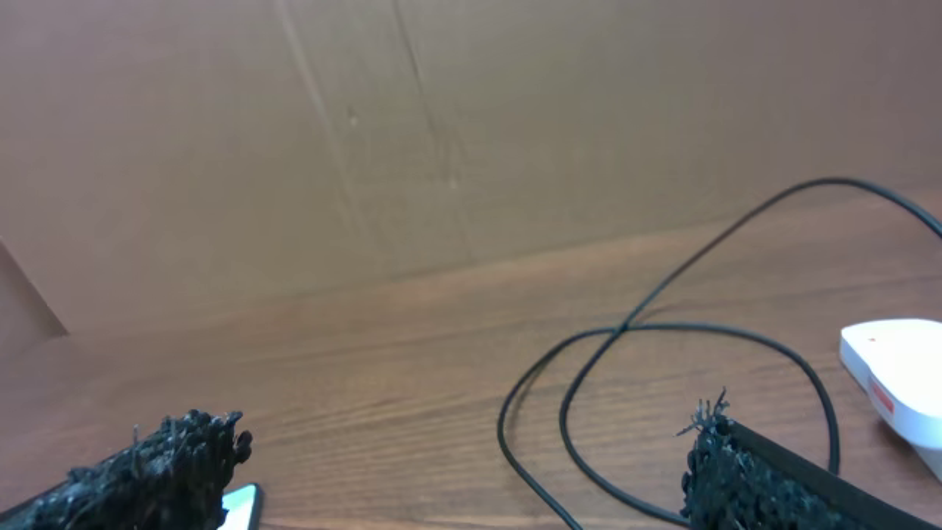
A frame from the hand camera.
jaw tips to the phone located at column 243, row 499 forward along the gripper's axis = 7 in
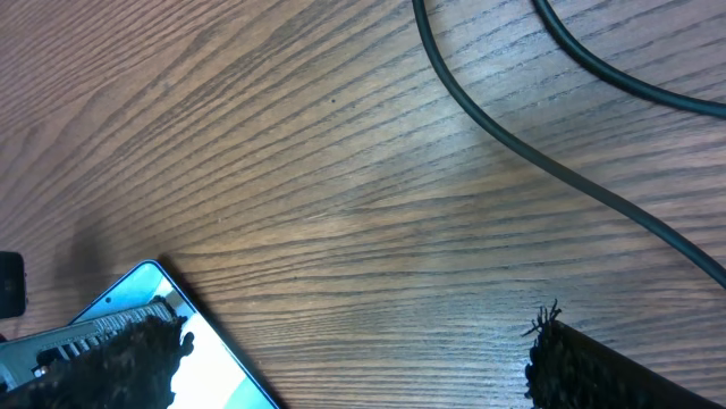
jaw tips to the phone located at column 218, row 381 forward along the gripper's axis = 4 in
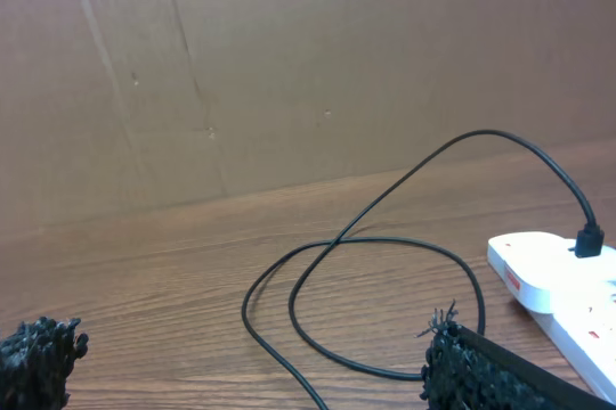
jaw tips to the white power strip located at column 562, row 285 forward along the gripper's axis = 5 in
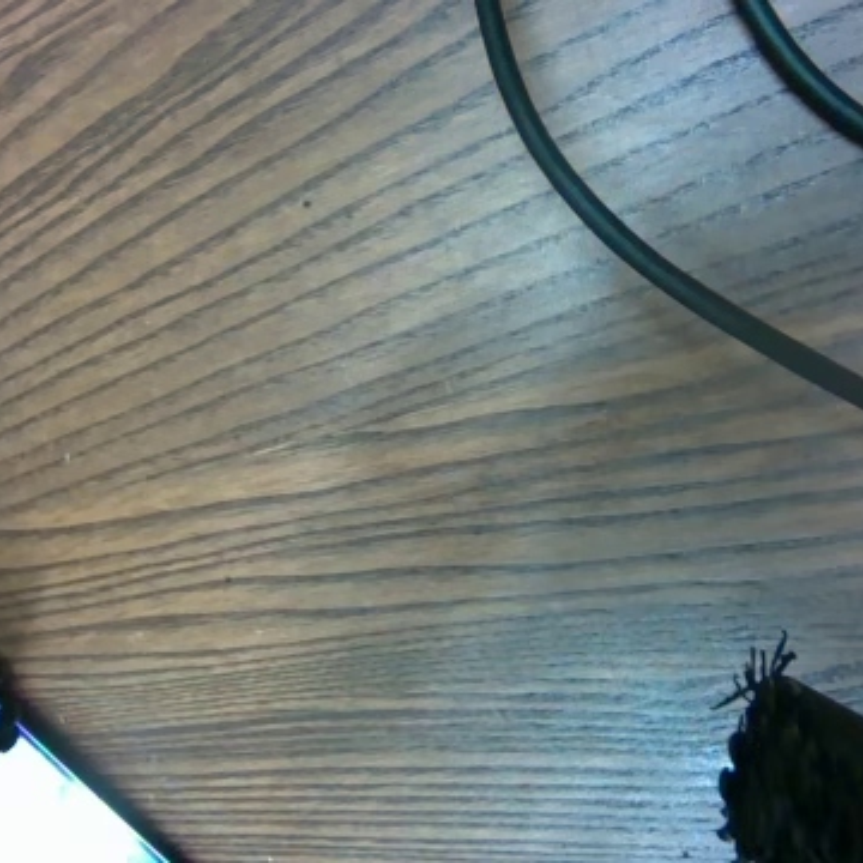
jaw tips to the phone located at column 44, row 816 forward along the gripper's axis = 4 in
